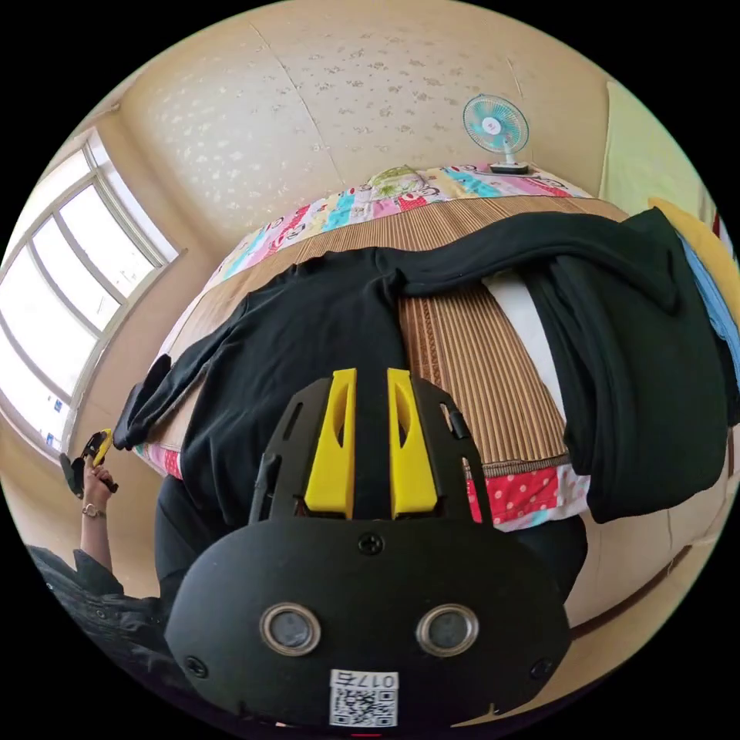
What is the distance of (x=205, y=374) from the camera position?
46.2cm

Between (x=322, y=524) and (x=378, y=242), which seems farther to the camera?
(x=378, y=242)

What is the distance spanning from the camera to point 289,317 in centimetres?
42.4

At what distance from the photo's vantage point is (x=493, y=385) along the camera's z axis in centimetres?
23.2

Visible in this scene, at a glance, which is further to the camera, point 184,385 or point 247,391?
point 184,385

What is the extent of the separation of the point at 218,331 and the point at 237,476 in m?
0.476

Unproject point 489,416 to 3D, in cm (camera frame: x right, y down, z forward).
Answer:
(13.1, 4.4, 21.5)

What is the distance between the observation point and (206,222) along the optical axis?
1214mm

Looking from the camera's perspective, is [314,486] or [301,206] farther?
[301,206]

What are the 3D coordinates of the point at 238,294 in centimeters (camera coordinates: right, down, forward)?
(-49.4, -30.7, 68.3)

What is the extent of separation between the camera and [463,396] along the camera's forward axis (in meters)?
0.238

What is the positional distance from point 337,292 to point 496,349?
1.045ft

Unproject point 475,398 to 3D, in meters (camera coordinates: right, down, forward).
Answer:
(0.122, 0.024, 0.233)

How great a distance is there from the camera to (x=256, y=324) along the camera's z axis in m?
0.460

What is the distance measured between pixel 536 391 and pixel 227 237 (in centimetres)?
220.6

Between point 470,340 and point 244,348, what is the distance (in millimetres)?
443

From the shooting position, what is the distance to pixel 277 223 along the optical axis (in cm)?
117.2

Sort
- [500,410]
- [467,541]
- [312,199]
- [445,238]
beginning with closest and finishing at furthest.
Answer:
[467,541]
[500,410]
[445,238]
[312,199]

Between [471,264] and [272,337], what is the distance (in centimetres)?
38.3

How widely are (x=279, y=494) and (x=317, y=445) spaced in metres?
0.023

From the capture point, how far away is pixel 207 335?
57.9 centimetres

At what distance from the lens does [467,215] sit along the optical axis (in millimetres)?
485

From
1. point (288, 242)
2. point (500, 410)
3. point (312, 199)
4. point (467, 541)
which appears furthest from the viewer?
point (312, 199)
